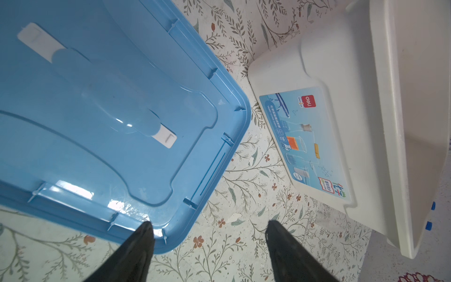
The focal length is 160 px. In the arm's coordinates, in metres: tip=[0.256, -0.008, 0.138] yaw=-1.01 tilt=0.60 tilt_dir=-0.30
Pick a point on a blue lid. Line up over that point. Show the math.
Blue lid: at (126, 109)
Going straight down, the gripper lands at: (164, 172)
Error right in the picture ≈ -0.042 m
Error up in the picture ≈ 0.076 m
Picture right, in the arm's axes = (cos(yaw), sin(yaw)) = (cos(-1.01), sin(-1.01)) = (0.532, -0.847)
Picture up, in the arm's axes = (-sin(yaw), cos(yaw)) = (0.847, 0.532)
Move = error right · picture right + error up · picture up = -0.042 · (0.532, -0.847) + 0.076 · (0.847, 0.532) = (0.042, 0.076) m
New position = tip + move = (0.256, -0.008) + (0.042, 0.076) = (0.298, 0.068) m
Distance to move = √(0.042² + 0.076²) = 0.087 m
Already lined up (within 0.02 m)? 0.087 ≥ 0.02, so no
